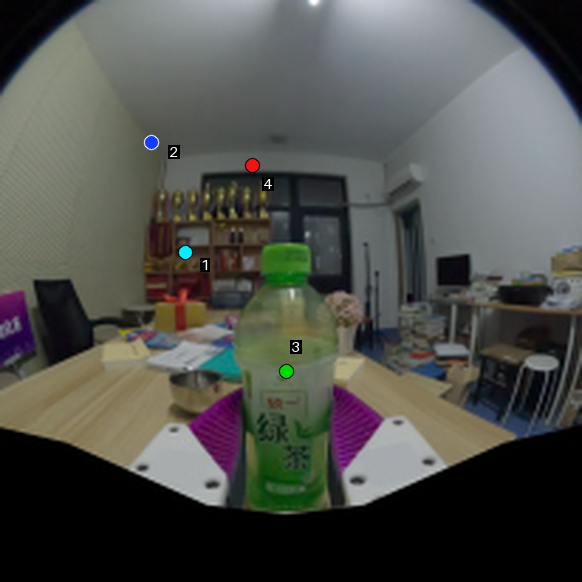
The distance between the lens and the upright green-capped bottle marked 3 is 0.11 m.
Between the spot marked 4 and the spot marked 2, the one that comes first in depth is the spot marked 2.
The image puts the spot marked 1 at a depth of 3.21 m.
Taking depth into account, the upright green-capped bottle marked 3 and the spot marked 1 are 3.48 m apart.
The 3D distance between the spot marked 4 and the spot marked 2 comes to 1.64 m.
